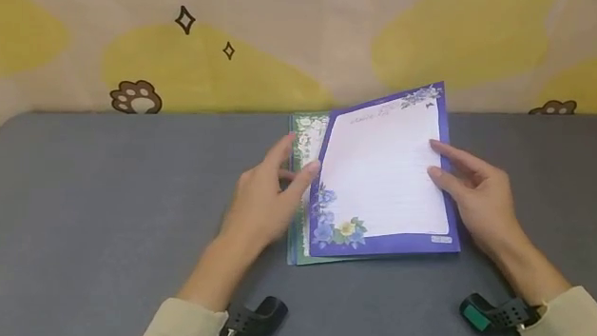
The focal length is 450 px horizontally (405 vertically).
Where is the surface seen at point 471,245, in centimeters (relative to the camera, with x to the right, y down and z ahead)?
(19.8, 9.7, 52.0)

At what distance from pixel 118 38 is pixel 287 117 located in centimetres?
26.5

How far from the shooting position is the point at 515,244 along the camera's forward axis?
45.9 centimetres

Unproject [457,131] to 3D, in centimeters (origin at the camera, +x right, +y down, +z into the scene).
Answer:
(24.8, -6.1, 67.8)

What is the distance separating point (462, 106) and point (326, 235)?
0.302m

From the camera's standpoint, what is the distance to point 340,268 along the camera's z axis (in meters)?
0.522

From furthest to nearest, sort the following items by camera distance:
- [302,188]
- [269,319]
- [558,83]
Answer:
1. [558,83]
2. [302,188]
3. [269,319]

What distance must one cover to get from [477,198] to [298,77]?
0.301 m

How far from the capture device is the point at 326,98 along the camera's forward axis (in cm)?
65.7

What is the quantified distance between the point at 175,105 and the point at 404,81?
1.143 ft

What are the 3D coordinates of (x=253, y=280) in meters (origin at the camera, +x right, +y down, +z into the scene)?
(-0.046, 0.131, 0.520)

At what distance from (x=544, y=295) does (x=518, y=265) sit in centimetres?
3.5

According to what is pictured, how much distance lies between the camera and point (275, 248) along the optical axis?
54.0 cm

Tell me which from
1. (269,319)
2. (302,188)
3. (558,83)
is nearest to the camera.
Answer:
(269,319)

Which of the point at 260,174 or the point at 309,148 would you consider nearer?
the point at 260,174

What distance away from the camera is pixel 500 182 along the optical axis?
0.488 meters

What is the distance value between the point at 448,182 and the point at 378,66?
0.208 m

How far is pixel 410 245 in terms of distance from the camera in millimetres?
504

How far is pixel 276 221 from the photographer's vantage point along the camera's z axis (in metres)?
0.493

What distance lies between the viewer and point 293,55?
1.957 feet

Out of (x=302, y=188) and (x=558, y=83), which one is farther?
(x=558, y=83)

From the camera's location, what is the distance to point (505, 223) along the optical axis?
1.540 ft
